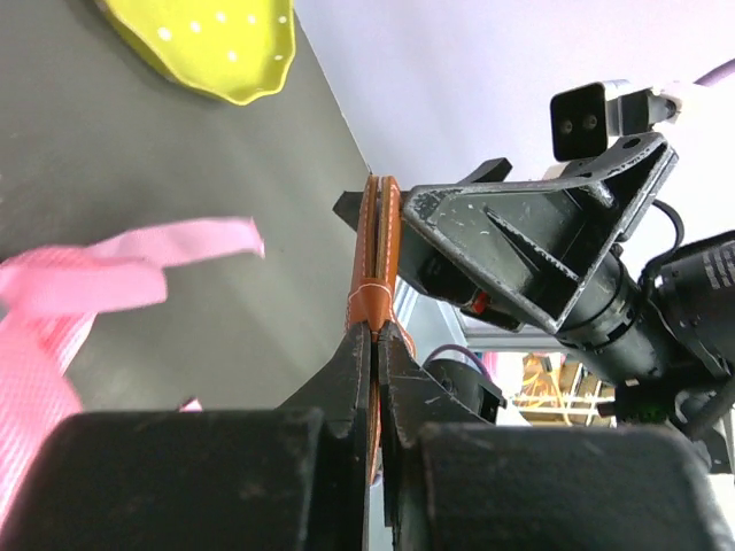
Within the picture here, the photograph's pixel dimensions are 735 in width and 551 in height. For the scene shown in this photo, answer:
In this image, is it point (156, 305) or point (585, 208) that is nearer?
point (585, 208)

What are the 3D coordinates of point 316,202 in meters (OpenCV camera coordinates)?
(-0.057, -0.074, 0.452)

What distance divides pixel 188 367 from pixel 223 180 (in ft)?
0.469

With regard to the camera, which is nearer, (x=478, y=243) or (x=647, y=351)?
(x=478, y=243)

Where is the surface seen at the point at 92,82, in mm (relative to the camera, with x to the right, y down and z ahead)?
(-166, -115, 261)

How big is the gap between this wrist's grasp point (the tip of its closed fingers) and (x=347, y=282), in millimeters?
346

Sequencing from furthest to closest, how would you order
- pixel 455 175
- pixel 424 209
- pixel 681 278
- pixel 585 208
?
pixel 455 175, pixel 681 278, pixel 585 208, pixel 424 209

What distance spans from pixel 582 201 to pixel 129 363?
10.45 inches

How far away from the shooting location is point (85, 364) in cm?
24.9

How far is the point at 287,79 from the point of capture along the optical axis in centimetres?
42.4

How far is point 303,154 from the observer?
440 millimetres

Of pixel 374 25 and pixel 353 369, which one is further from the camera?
pixel 374 25

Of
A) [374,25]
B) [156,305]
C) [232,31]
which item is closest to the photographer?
[156,305]

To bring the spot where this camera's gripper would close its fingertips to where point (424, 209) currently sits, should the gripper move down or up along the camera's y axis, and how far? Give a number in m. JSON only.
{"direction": "up", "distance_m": 0.044}

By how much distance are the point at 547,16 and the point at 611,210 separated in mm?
329

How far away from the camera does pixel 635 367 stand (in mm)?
259

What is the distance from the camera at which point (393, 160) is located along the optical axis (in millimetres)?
604

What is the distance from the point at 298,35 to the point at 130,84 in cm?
21.4

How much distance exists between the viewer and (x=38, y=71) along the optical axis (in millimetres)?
236

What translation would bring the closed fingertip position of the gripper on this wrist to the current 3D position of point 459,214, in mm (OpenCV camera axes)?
(32, -43, 23)

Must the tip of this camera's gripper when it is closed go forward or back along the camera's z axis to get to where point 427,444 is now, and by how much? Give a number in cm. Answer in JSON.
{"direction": "back", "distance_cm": 11.5}

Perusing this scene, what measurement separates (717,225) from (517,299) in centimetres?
50.2

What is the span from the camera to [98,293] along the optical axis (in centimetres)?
21.6

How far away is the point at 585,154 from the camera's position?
0.870 feet

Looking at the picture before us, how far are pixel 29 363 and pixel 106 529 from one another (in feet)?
0.632

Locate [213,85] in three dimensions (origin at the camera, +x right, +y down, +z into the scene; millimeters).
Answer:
(-120, -143, 334)

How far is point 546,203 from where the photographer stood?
0.612 ft
